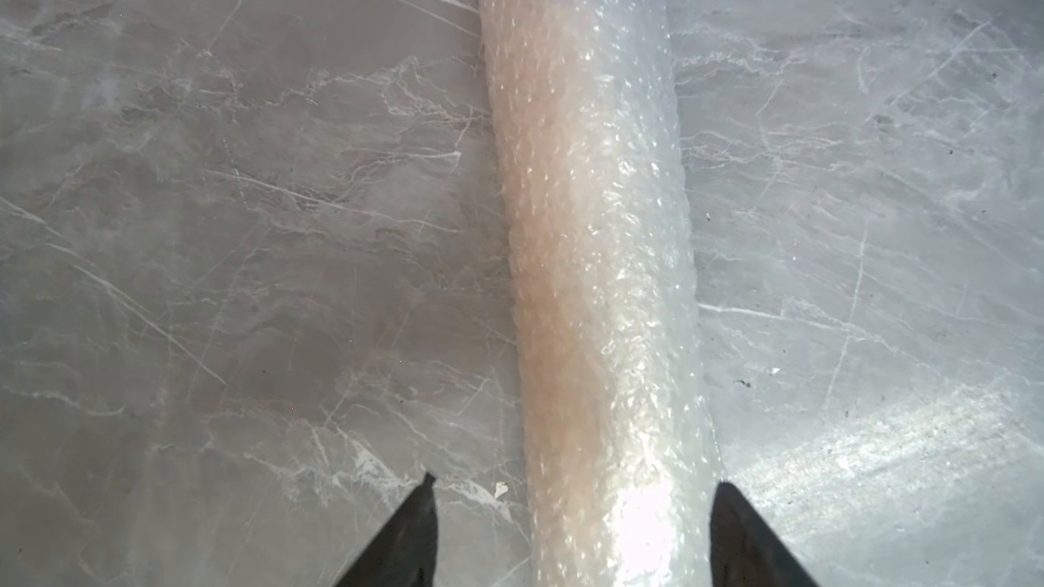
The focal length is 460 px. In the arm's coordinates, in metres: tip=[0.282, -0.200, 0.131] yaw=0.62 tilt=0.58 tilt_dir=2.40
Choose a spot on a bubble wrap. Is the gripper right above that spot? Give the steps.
Bubble wrap: pixel (594, 244)
Where the gripper would land: (605, 430)
Gap right in the picture ≈ -0.003 m
Gap up in the picture ≈ 0.059 m
Picture right, in the arm's axes = (cos(yaw), sin(yaw)) = (cos(0.62), sin(0.62)) = (0.814, 0.581)
Picture up, in the arm's axes = (-sin(yaw), cos(yaw)) = (-0.581, 0.814)
Move = gap right × picture right + gap up × picture up = -0.003 × (0.814, 0.581) + 0.059 × (-0.581, 0.814) = (-0.037, 0.046) m
New position = tip + move = (0.282, -0.200) + (-0.037, 0.046) = (0.245, -0.154) m
Distance to move = √((-0.037)² + 0.046²) = 0.059 m
Lined up (within 0.02 m)? 0.059 ≥ 0.02, so no
